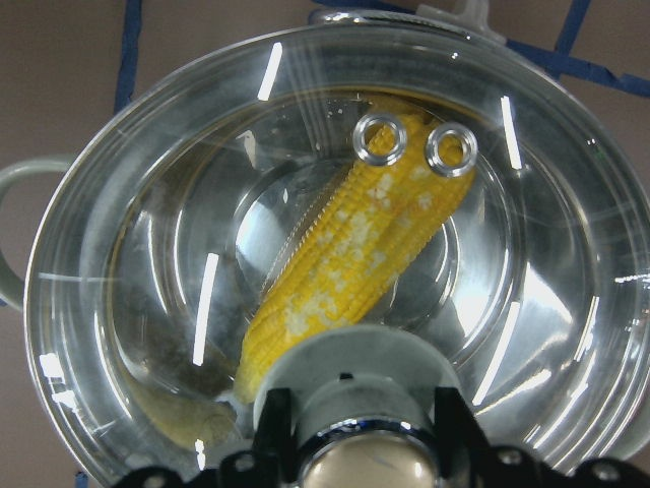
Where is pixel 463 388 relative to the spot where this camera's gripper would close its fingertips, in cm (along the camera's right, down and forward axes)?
(6.8, 2.7, 11.5)

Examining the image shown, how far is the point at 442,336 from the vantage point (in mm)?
293

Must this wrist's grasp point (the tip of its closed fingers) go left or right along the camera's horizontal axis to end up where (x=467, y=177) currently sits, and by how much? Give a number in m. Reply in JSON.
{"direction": "right", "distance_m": 0.049}

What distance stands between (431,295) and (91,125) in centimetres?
23.3

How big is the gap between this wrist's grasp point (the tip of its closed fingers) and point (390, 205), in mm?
89

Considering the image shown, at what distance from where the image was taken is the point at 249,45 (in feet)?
0.516

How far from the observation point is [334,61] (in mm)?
166

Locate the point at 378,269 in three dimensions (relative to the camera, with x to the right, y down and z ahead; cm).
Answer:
(2.4, 1.2, 21.8)

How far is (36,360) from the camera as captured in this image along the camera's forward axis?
0.179 meters

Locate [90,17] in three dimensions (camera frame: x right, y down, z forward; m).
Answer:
(-0.134, -0.128, 0.267)

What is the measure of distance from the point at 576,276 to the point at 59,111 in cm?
29.8

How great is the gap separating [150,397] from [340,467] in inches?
5.07

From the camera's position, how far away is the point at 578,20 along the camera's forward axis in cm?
27.3

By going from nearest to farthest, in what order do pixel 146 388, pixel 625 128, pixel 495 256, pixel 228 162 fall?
pixel 146 388
pixel 228 162
pixel 495 256
pixel 625 128

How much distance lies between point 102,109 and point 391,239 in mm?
196

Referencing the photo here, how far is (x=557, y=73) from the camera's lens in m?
0.283

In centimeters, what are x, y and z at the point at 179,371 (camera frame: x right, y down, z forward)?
(-7.6, 6.5, 24.3)

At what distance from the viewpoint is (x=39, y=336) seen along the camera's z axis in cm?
17.6

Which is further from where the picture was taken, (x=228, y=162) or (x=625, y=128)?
(x=625, y=128)

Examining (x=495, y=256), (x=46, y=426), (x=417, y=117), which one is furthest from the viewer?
(x=46, y=426)

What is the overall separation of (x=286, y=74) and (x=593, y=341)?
172mm

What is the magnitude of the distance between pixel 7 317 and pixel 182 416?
0.187 metres

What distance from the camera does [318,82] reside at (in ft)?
0.565

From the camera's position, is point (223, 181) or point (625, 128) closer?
point (223, 181)

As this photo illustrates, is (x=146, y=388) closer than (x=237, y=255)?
Yes

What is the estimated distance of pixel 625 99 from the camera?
288 mm

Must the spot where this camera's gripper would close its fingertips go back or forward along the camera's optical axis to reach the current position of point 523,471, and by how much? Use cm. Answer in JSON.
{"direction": "back", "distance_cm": 5.4}
